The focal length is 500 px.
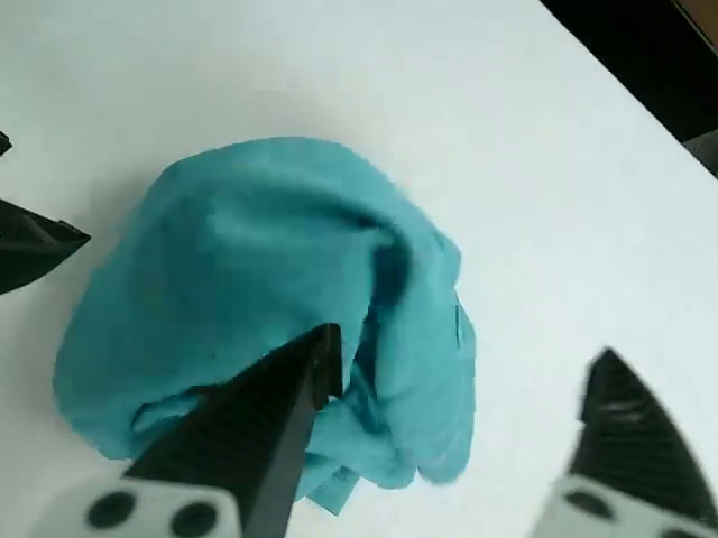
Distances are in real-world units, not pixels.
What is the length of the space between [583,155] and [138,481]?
0.984 feet

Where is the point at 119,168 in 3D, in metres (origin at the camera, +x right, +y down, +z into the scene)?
(-0.118, -0.048, 0.240)

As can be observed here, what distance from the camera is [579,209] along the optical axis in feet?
0.986

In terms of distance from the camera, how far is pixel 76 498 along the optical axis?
0.072m

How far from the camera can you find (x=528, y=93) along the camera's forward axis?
30.4cm

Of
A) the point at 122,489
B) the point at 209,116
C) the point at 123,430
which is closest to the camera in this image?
the point at 122,489

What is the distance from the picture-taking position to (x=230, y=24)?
26.0 centimetres

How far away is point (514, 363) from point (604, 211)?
11.0cm

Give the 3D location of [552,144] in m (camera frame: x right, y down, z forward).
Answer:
(0.109, -0.075, 0.303)

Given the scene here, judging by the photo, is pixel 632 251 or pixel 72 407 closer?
pixel 72 407

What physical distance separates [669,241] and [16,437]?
1.180 ft

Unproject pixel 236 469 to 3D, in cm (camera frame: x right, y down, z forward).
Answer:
(-2.2, 3.3, 8.4)

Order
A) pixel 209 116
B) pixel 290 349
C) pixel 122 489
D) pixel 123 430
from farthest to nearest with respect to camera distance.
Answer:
pixel 209 116 → pixel 123 430 → pixel 290 349 → pixel 122 489

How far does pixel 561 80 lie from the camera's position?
311mm

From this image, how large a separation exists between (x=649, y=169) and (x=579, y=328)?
11.4 cm

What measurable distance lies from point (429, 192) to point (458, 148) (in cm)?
3.2

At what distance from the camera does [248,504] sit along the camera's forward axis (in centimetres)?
7.7

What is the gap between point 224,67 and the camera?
0.257 m

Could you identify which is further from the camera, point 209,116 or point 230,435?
point 209,116

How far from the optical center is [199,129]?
250mm

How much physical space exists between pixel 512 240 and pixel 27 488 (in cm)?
26.3

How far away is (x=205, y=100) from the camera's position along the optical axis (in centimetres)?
25.3

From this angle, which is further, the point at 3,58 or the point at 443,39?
the point at 443,39
